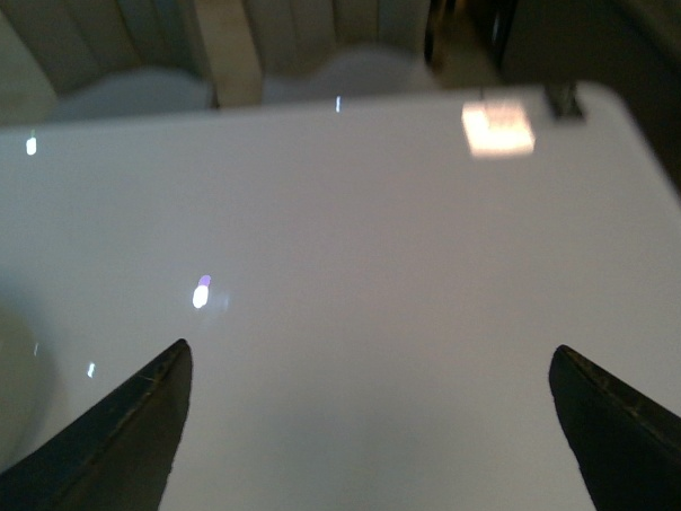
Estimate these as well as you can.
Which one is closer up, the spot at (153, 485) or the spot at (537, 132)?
The spot at (153, 485)
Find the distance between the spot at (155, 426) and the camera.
81 mm
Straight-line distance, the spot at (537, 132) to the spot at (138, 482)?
685 mm
